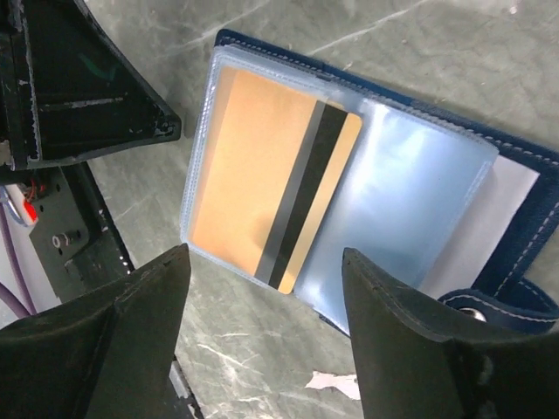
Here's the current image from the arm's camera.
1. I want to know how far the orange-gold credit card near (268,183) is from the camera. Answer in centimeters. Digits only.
16.0
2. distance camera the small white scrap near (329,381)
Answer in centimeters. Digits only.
19.3
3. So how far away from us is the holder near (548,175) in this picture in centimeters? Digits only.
12.3
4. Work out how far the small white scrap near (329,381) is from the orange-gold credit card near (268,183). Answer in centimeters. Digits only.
10.8
